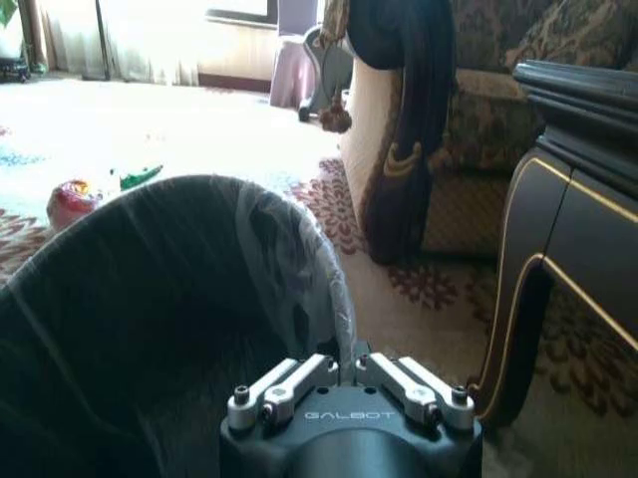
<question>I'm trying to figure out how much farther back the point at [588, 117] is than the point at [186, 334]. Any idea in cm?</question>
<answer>roughly 16.7 centimeters</answer>
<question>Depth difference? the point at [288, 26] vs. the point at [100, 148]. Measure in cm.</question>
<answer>roughly 142.8 centimeters</answer>
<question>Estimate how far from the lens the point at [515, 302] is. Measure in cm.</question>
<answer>roughly 53.9 centimeters</answer>
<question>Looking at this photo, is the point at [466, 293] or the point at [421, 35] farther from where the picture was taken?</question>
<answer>the point at [466, 293]</answer>
